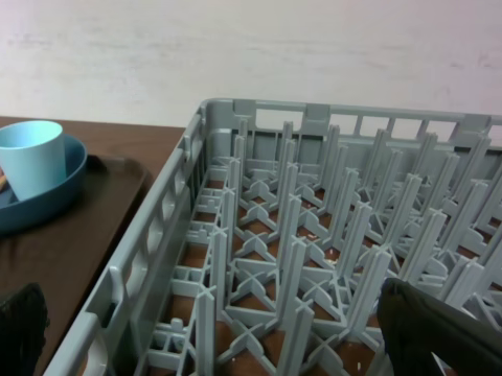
Q: Would rotating the camera to the left push the blue plate seen at x=5, y=215 further from the centre of view?
1) no 2) yes
A: 1)
Q: If this photo were printed as a transparency, would the light blue cup appear on the right or left when viewed face-up?
1) left 2) right
A: 1)
Q: If the right side of the image is trimmed away right up to the gripper, is the light blue cup removed?
1) no 2) yes
A: 1)
Q: Turn this picture through a full turn: is the blue plate seen at x=5, y=215 then on the right or left of it?
1) left 2) right
A: 1)
